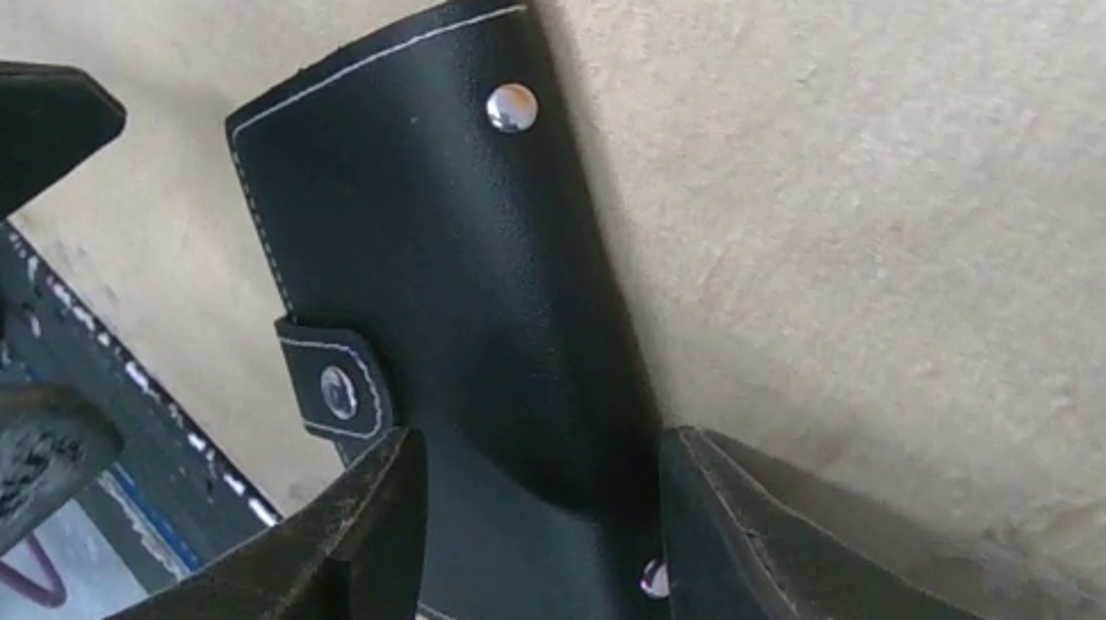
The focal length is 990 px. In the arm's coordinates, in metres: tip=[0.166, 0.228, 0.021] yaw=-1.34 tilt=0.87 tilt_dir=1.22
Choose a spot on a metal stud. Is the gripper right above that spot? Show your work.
Metal stud: at (511, 99)
Going straight down, the gripper lands at: (543, 443)
Offset right in the picture ~ -0.009 m
Offset up in the picture ~ 0.050 m
Picture right, in the arm's axes = (cos(yaw), sin(yaw)) = (cos(-1.34), sin(-1.34)) = (0.229, -0.973)
Picture up, in the arm's axes = (-sin(yaw), cos(yaw)) = (0.973, 0.229)
Move = offset right * picture right + offset up * picture up = -0.009 * (0.229, -0.973) + 0.050 * (0.973, 0.229) = (0.047, 0.020) m
New position = tip + move = (0.166, 0.228) + (0.047, 0.020) = (0.213, 0.248) m
Length of the move = sqrt(0.047**2 + 0.020**2) = 0.051 m
Lined up (within 0.02 m)? 0.051 >= 0.02, so no
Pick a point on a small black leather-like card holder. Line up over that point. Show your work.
Small black leather-like card holder: at (452, 331)
Going straight down, the gripper lands at: (543, 443)
Offset right in the picture ~ -0.017 m
Offset up in the picture ~ 0.014 m
Picture right, in the arm's axes = (cos(yaw), sin(yaw)) = (cos(-1.34), sin(-1.34)) = (0.229, -0.973)
Picture up, in the arm's axes = (-sin(yaw), cos(yaw)) = (0.973, 0.229)
Move = offset right * picture right + offset up * picture up = -0.017 * (0.229, -0.973) + 0.014 * (0.973, 0.229) = (0.010, 0.020) m
New position = tip + move = (0.166, 0.228) + (0.010, 0.020) = (0.176, 0.248) m
Length of the move = sqrt(0.010**2 + 0.020**2) = 0.022 m
Lined up to begin with (within 0.02 m)? 0.022 >= 0.02, so no
